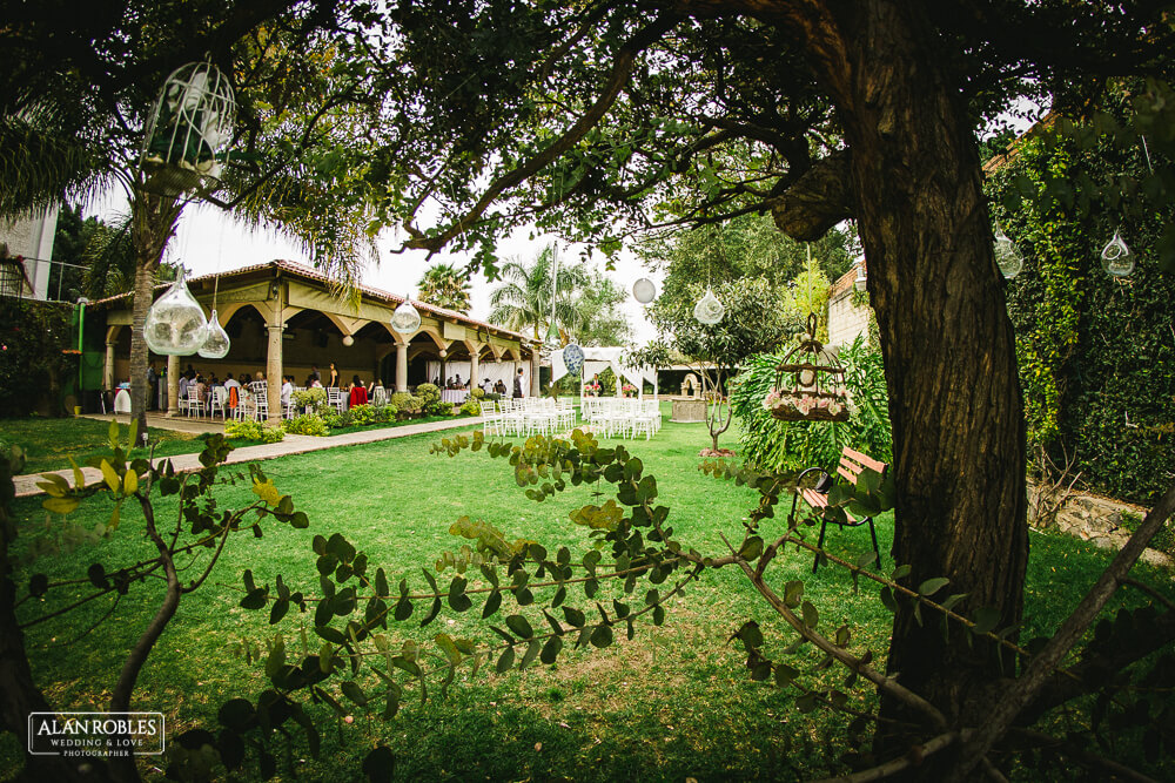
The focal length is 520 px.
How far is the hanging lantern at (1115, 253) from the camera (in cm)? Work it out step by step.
Edges: (1117, 229), (1122, 277)
Physical size ≈ 40.3 cm
Apparent size = √((1122 - 1117)² + (277 - 229)²) = 48 px
Depth = focal length × physical size / apparent size = 520 × 40.3 / 48 = 436.6 cm
